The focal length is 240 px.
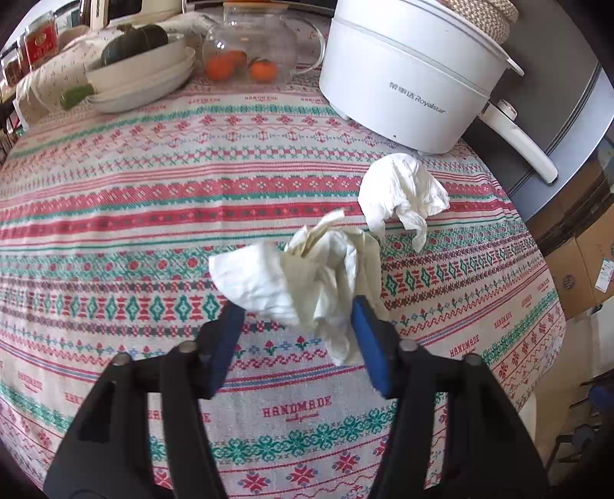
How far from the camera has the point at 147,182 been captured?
166 millimetres

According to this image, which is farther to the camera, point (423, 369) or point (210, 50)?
point (210, 50)

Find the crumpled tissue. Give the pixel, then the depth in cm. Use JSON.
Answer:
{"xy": [307, 276], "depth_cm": 10.1}

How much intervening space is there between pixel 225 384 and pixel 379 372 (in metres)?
0.086

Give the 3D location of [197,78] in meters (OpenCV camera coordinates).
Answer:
(-0.142, -0.234, 0.257)

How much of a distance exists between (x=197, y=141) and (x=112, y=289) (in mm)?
152

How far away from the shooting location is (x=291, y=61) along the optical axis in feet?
0.839

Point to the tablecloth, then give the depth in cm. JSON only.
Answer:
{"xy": [154, 215], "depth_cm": 15.2}

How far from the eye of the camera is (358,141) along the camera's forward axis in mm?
237

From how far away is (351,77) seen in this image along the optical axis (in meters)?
0.202

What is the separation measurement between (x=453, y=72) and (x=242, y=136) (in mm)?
216

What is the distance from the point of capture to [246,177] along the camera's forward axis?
0.608ft

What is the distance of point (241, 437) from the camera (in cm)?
9.5

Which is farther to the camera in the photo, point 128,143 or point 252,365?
point 128,143

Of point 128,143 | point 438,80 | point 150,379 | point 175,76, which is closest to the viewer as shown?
point 150,379

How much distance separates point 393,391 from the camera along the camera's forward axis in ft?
0.201

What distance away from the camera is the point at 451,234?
19.6 cm

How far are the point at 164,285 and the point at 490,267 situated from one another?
0.961 ft

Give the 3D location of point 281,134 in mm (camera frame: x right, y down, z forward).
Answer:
(-16, -108, 220)
